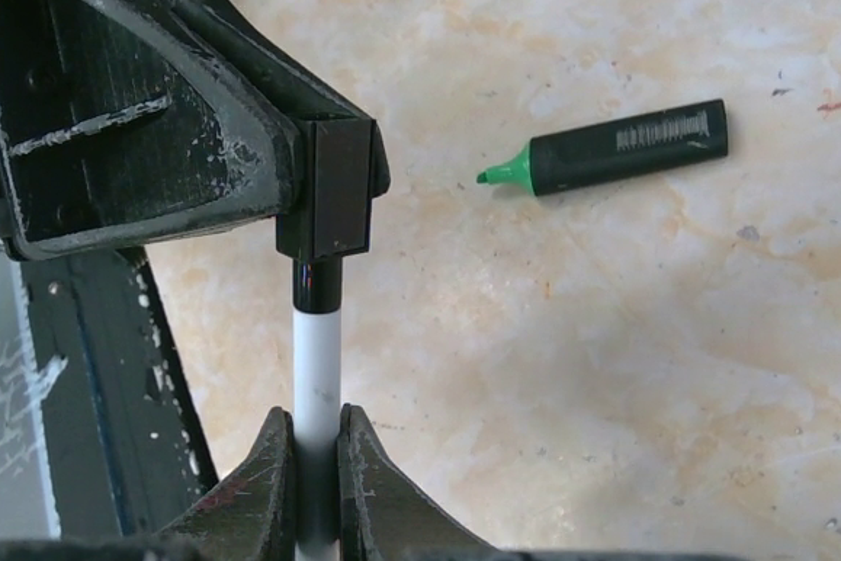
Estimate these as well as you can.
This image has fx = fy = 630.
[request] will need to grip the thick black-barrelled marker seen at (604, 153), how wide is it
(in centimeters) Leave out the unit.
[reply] 2.5
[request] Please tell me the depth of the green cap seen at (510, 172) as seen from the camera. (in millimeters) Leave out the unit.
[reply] 275
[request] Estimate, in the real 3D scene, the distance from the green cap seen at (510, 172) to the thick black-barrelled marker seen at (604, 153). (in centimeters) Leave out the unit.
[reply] 4.0
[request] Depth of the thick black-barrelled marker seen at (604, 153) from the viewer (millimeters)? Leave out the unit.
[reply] 253
